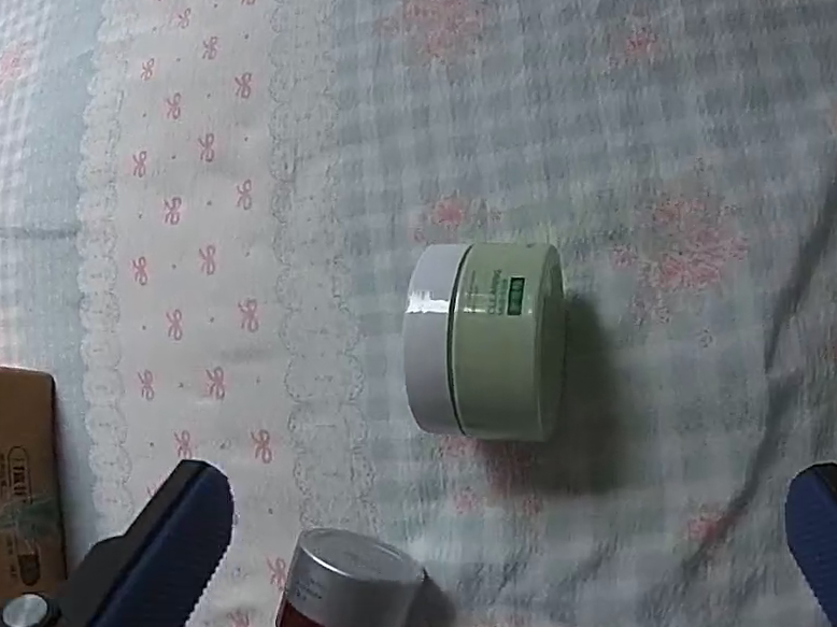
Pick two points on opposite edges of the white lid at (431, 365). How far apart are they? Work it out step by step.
Actual size ≈ 6.2 cm
Edges: (429, 432), (437, 245)
Size in the image = √((437 - 429)² + (432 - 245)²) = 187 px
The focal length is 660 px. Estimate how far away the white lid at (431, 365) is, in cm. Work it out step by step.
Distance from the camera = focal length · actual size / size in the image = 660 · 6.2 / 187 = 21.9 cm
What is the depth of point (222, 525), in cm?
10.5
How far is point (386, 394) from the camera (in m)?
0.272
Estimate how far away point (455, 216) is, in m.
0.276
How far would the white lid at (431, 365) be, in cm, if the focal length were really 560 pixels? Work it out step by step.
Distance from the camera = focal length · actual size / size in the image = 560 · 6.2 / 187 = 18.6 cm
